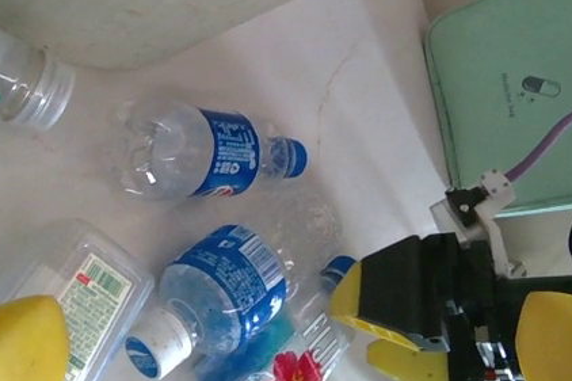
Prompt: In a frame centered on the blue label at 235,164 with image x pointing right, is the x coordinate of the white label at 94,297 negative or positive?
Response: negative

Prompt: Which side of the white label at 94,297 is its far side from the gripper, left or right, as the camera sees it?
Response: left

